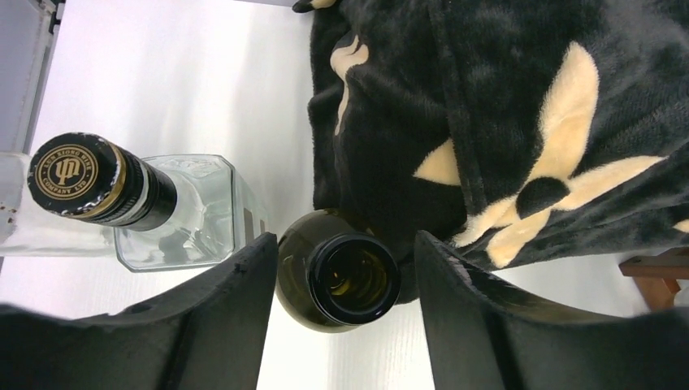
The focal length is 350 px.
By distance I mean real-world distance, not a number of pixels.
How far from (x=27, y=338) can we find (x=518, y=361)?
69 millimetres

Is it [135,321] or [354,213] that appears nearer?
[135,321]

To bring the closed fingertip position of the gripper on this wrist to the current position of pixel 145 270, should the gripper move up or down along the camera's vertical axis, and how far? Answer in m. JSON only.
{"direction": "down", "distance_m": 0.022}

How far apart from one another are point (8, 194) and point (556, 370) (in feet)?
0.833

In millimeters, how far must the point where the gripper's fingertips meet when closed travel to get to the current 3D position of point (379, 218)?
110

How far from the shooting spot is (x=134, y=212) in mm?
129

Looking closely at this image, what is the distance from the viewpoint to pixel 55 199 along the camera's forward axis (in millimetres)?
108

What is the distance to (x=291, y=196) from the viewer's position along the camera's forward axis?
0.400 m

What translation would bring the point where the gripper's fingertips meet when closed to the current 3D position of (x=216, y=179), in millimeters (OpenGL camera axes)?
(-73, 28, -48)

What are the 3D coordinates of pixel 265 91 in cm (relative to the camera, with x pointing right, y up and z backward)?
(-10.2, 12.5, -41.9)

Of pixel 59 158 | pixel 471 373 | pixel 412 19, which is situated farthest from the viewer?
pixel 412 19

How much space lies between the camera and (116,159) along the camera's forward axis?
114 millimetres

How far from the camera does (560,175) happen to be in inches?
8.44

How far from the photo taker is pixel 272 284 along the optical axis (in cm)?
14.0

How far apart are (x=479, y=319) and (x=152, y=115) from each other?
43.0 centimetres

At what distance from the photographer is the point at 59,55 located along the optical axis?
0.402 m

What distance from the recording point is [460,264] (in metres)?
0.106

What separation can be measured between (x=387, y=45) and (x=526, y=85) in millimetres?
106

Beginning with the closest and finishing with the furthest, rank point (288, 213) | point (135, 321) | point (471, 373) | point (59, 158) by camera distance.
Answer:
1. point (135, 321)
2. point (471, 373)
3. point (59, 158)
4. point (288, 213)

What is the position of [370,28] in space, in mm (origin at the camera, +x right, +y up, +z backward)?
(16, 138, -287)

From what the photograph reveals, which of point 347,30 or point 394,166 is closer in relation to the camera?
point 394,166

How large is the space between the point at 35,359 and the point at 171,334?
0.077 feet

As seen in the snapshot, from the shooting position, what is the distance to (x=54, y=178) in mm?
108

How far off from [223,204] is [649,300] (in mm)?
487

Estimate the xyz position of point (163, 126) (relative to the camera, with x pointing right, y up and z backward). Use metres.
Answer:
(-0.214, 0.080, -0.400)

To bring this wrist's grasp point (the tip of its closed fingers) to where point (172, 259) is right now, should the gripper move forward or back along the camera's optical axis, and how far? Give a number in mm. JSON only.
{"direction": "forward", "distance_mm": 39}

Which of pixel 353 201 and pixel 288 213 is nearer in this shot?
pixel 353 201
